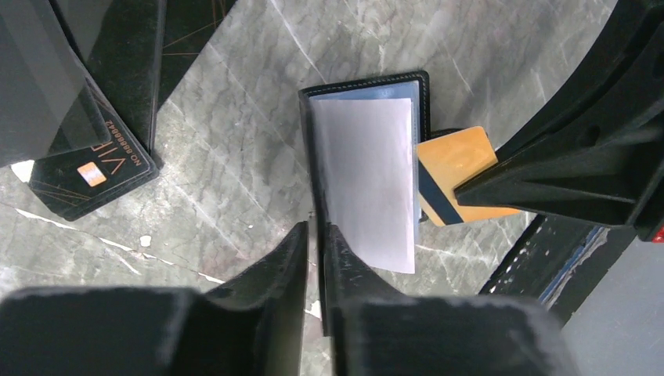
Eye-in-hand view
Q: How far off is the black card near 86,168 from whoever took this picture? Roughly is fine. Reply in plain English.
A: Its depth is about 7 in.
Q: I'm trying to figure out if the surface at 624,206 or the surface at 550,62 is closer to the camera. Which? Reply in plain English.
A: Going with the surface at 624,206.
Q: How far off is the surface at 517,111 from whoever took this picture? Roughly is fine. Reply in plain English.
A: 9 in, roughly.
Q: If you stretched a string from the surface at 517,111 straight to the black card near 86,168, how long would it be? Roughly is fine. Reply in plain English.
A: Straight line: 11 in.
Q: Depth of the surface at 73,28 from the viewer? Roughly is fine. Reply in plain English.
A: Somewhere near 6 in.
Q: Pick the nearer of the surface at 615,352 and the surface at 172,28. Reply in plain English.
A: The surface at 172,28, it seems.
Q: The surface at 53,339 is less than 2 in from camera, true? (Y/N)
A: Y
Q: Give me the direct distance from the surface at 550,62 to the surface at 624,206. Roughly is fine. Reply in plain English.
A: 5 in
